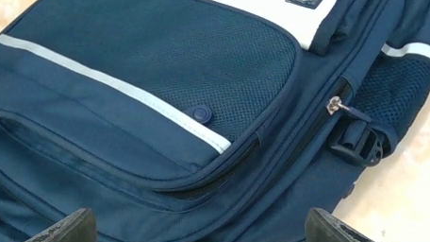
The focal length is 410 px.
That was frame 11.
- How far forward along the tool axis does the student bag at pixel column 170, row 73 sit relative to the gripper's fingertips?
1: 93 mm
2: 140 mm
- 2
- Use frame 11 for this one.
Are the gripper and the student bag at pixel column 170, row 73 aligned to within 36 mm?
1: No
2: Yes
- 1
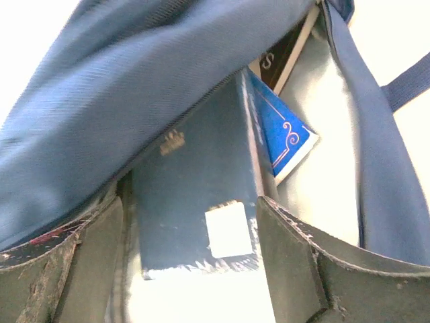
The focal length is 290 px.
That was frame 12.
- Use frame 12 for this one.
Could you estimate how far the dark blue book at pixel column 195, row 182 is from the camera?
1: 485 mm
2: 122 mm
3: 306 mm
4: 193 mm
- 4
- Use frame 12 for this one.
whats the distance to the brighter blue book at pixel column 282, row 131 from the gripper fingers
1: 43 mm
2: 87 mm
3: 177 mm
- 2
